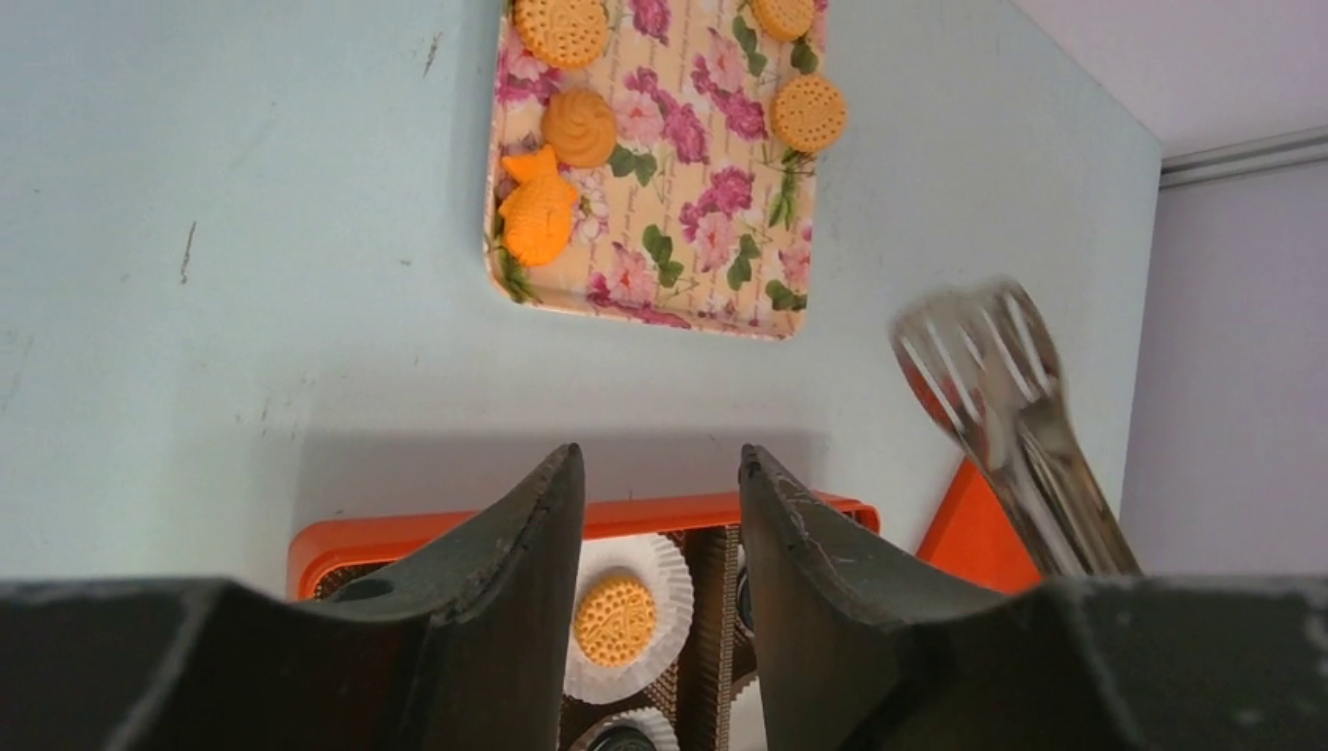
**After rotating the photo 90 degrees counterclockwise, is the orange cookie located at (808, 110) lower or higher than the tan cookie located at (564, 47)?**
higher

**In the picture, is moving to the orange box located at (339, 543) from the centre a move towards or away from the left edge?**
towards

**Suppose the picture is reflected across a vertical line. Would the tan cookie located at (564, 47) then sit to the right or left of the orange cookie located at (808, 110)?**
right

